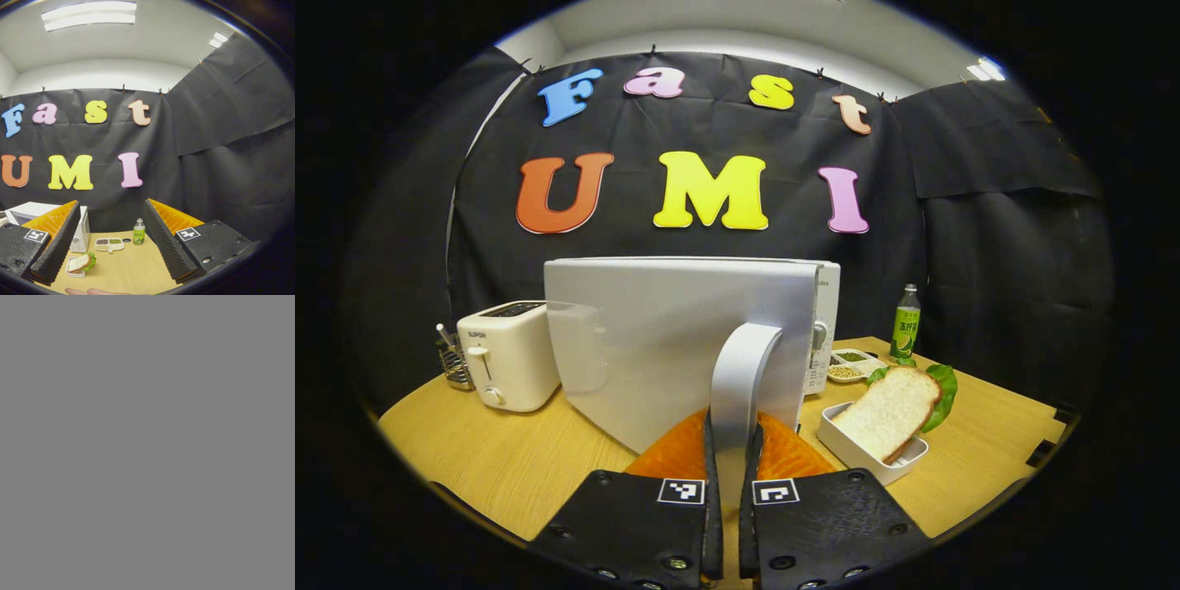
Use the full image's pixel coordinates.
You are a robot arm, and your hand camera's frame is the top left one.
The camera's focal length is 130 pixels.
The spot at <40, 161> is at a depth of 75.3 cm.
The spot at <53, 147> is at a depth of 83.1 cm.
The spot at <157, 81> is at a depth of 177.5 cm.
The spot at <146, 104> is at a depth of 119.7 cm.
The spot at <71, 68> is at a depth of 135.2 cm.
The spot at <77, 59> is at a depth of 148.0 cm.
